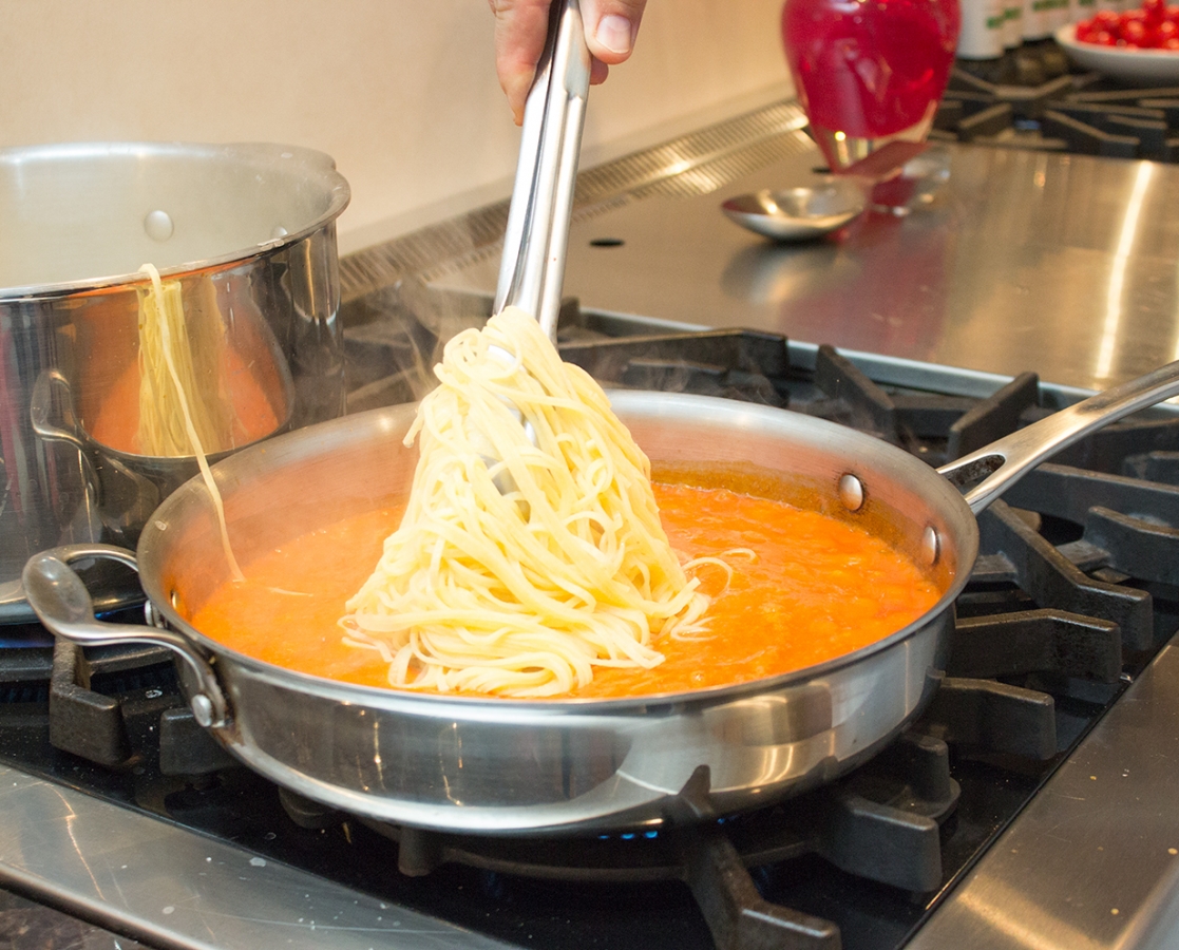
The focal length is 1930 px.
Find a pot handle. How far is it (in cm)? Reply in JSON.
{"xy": [88, 629], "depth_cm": 62.8}
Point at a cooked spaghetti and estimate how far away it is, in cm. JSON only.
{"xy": [521, 534], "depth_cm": 75.7}
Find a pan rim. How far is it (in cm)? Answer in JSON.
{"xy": [555, 703], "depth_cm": 57.6}
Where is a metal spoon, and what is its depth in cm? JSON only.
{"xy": [798, 209], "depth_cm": 129.3}
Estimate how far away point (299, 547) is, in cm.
82.7
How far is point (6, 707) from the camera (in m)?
0.752
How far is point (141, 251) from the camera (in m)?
0.930
